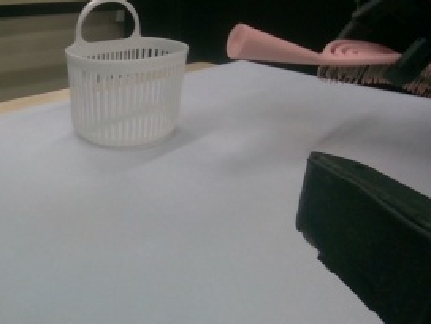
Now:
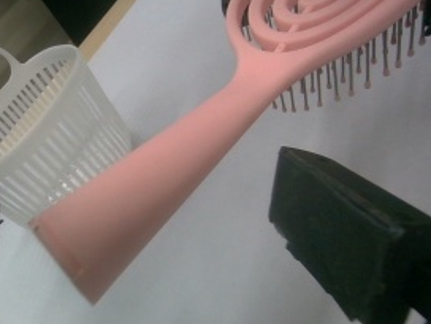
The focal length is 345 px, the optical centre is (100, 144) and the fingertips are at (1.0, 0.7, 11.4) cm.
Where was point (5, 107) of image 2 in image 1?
[115, 51]
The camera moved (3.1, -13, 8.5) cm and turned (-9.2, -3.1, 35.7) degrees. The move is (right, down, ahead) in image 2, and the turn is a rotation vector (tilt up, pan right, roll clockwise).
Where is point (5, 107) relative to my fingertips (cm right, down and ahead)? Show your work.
Match in image 1: (115, 51)
Lens distortion: small
With the camera's turn undone = (115, 51) rotated by (9.2, 3.1, -35.7) degrees = (56, -4)
Parallax in y = -4 - 107 = -111 px
Pixels from centre = -4 - 144 = -148 px
Depth = (focal length * move down - pixels from centre * move ahead) / parallax = (345 * (-13) - (-148) * 8.5) / (-111) = (-4485 - (-1258)) / (-111) = -3227 / (-111) = 29.1 cm
Right of the camera = (x - centre x) * depth / focal length = (5 - 100) * 29.1 / 345 = -8.0 cm
Down from the camera = (y - centre y) * depth / focal length = (107 - 144) * 29.1 / 345 = -3.1 cm
Offset = (right, down, depth) - fingertips = (-8.0, -3.1, 29.1) - (1.0, 0.7, 11.4) = (-9.0, -3.8, 17.7) cm
Between the fingers? no
